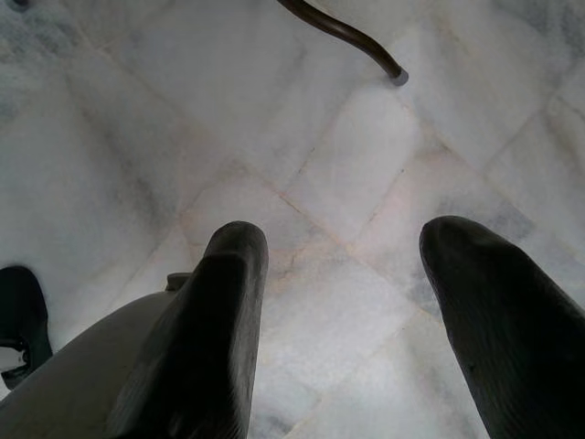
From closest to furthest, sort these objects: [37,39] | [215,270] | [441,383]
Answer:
[215,270] < [37,39] < [441,383]

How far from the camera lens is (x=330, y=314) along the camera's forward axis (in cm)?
63.1

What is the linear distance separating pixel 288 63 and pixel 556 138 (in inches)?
19.44

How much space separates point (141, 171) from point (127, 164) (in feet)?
0.081

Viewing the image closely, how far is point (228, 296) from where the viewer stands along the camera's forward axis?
6.5cm

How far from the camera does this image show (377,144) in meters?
0.626

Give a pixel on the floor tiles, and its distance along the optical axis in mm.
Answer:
(303, 119), 612 mm

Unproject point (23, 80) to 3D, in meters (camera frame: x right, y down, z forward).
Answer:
(-0.429, -0.218, 0.575)

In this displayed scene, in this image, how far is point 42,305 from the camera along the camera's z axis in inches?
22.91

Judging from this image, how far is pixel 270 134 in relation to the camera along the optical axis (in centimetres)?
60.9

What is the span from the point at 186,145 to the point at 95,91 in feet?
0.551

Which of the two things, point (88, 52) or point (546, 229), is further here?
point (546, 229)

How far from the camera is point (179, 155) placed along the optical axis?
0.597 m

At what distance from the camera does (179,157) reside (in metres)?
0.597

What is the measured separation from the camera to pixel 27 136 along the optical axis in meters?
0.577

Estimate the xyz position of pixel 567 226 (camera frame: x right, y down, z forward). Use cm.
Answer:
(49.3, 1.5, 66.4)

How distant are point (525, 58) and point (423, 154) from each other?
0.822 ft

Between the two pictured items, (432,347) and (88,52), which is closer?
(88,52)
